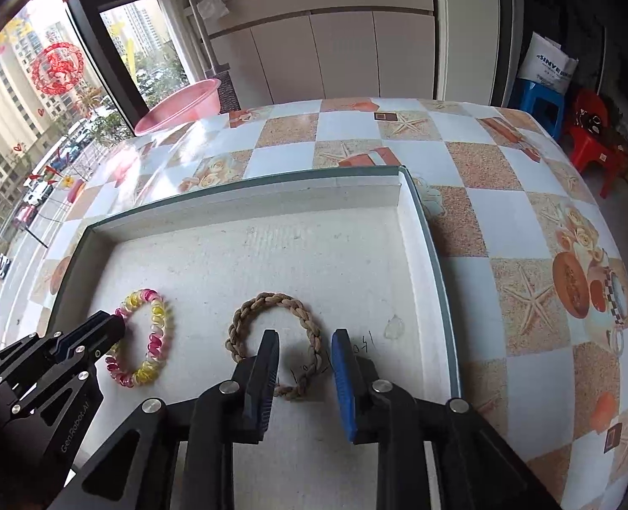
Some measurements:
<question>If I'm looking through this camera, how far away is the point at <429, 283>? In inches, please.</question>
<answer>4.6</answer>
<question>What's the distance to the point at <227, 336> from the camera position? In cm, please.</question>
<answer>13.8</answer>
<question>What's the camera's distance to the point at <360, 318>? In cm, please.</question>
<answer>13.5</answer>
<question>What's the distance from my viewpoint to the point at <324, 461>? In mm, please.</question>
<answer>95</answer>
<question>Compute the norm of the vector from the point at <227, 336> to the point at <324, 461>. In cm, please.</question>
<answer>8.7</answer>
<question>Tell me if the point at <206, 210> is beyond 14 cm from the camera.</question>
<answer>Yes</answer>
